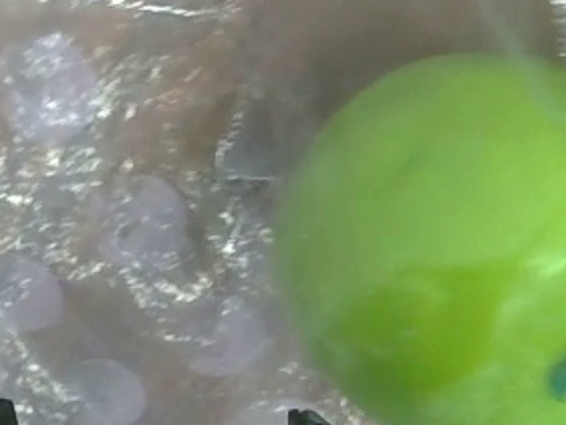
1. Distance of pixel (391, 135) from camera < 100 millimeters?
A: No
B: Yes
A
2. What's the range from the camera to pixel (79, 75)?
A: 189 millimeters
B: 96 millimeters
A
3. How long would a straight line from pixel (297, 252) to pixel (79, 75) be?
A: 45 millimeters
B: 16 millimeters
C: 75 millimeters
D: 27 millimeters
C
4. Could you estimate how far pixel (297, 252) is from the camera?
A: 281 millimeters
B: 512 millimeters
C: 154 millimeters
C
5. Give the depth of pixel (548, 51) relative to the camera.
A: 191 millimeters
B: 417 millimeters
A
